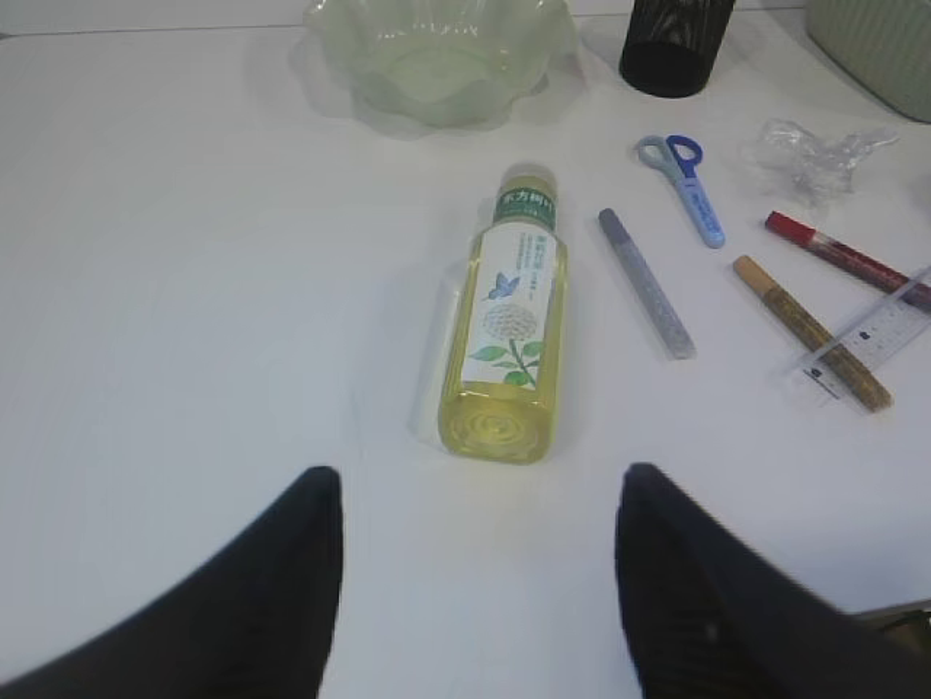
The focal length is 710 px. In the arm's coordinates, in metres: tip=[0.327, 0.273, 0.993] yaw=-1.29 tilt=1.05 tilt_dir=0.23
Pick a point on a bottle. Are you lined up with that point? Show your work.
Bottle: at (502, 372)
Where the gripper would land if it went straight down: below the picture
Error right in the picture ≈ 0.029 m
Error up in the picture ≈ 0.155 m
Picture right, in the arm's axes = (cos(yaw), sin(yaw)) = (cos(-1.29), sin(-1.29)) = (0.277, -0.961)
Picture up, in the arm's axes = (-sin(yaw), cos(yaw)) = (0.961, 0.277)
Move = error right × picture right + error up × picture up = 0.029 × (0.277, -0.961) + 0.155 × (0.961, 0.277) = (0.157, 0.015) m
Target = tip + move = (0.327, 0.273) + (0.157, 0.015) = (0.484, 0.288) m
Length of the move = √(0.157² + 0.015²) = 0.158 m
Lined up (within 0.02 m)? 0.158 ≥ 0.02, so no
